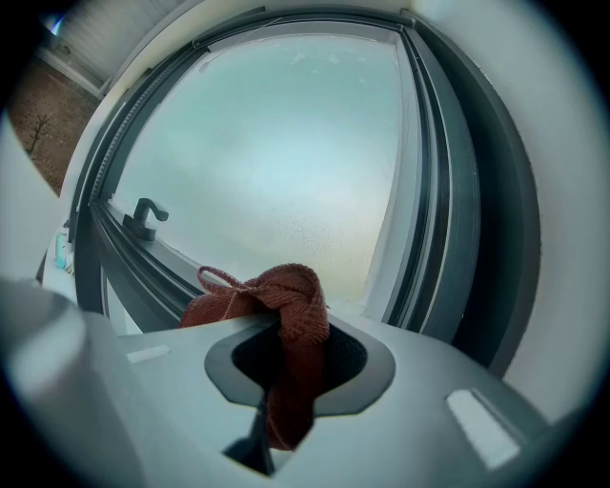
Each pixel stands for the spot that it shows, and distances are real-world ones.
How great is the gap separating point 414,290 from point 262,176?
0.198m

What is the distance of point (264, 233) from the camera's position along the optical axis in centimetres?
16.8

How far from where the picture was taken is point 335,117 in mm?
172

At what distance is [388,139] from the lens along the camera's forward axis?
0.159 metres

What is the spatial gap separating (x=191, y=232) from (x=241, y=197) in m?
0.096

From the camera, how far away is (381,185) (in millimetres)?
156

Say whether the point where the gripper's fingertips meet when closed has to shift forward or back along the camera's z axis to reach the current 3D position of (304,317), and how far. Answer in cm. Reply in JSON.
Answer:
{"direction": "back", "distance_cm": 3.9}

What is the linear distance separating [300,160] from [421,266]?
17.2 cm

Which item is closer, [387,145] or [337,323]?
[337,323]

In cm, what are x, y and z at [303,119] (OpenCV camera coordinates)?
(-0.2, -17.5, 17.7)

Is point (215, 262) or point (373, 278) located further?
point (215, 262)

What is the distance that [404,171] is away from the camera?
0.138 m

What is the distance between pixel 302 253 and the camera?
0.161 metres

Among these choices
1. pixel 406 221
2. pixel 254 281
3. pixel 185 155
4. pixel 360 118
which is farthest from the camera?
pixel 185 155

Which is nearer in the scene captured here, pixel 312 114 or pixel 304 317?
pixel 304 317

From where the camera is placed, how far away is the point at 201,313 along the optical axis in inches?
3.46

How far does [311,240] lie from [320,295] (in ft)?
0.303

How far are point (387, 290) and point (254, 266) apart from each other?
145mm

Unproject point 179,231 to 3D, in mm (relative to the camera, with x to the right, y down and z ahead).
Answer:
(-195, -11, 183)

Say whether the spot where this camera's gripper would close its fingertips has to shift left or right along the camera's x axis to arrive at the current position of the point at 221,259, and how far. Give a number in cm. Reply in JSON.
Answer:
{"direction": "left", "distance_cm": 10.0}

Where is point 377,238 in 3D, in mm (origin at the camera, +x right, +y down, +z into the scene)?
(82, 0, 151)

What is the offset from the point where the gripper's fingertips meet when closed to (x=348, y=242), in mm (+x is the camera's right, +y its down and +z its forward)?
(56, -48, 50)

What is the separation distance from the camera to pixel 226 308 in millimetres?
91

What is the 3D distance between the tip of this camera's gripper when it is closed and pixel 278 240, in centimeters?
8.1

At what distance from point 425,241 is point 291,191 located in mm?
145

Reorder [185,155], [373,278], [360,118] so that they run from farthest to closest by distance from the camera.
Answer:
1. [185,155]
2. [360,118]
3. [373,278]

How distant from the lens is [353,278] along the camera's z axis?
0.151m
